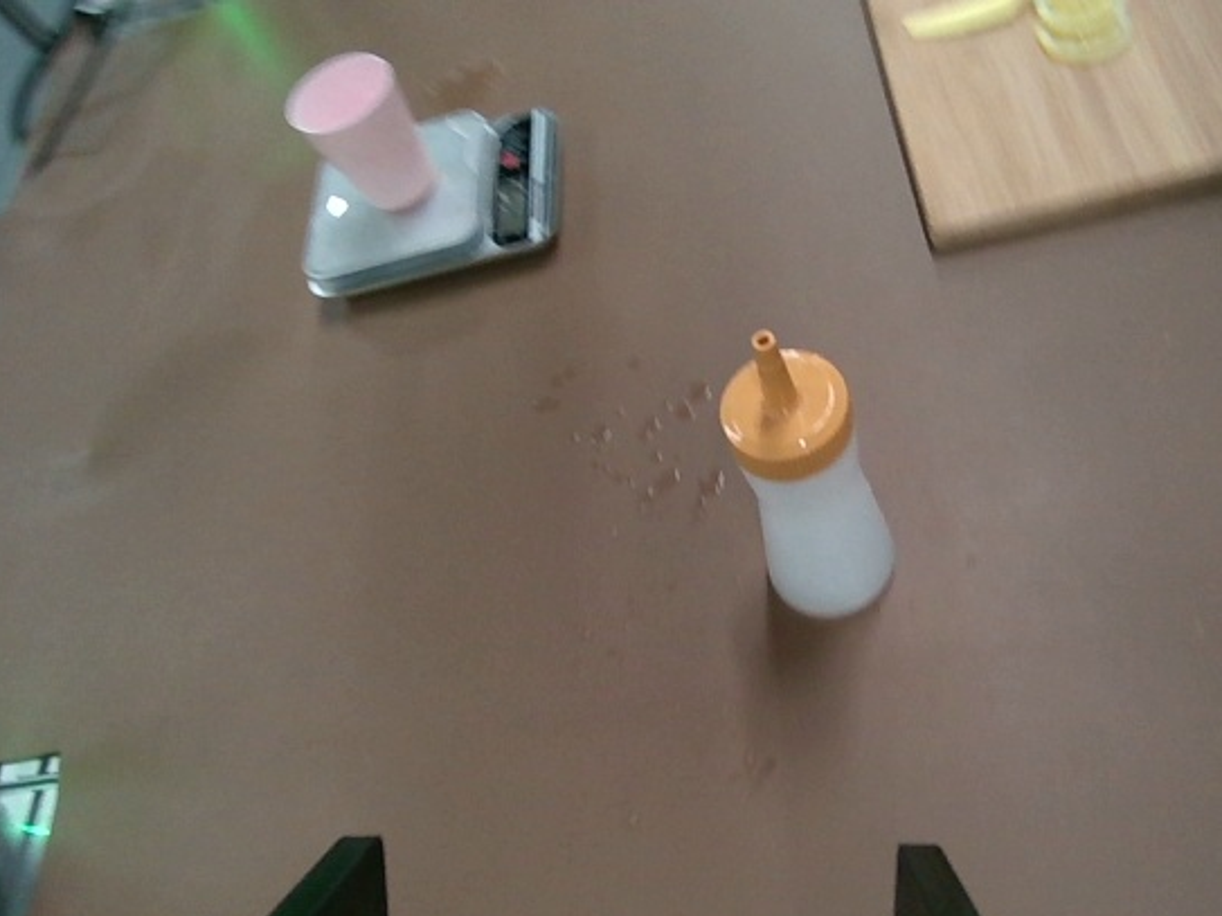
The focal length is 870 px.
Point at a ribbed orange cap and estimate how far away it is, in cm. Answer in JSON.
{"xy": [786, 421], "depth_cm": 34.7}
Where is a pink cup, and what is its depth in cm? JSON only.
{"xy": [347, 106], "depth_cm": 59.2}
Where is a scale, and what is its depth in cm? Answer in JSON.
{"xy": [491, 208], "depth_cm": 65.7}
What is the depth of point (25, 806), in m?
0.563
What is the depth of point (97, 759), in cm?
56.4
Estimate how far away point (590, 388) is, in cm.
58.8
